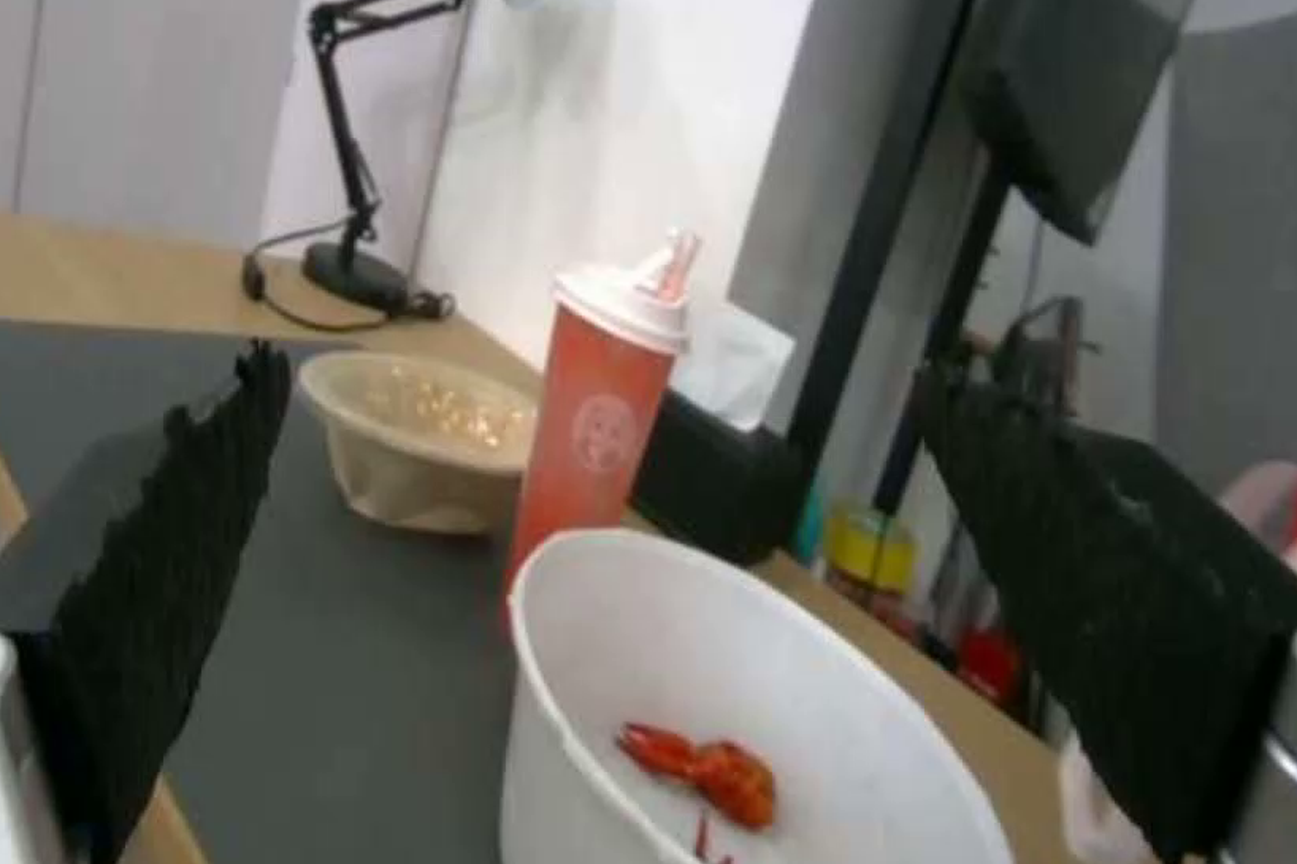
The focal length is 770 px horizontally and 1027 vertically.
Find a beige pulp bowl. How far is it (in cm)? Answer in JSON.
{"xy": [441, 471], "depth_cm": 52.8}
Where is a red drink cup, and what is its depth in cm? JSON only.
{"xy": [615, 341], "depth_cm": 44.4}
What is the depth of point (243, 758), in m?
0.36
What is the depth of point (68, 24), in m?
1.14
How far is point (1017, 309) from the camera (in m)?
2.37
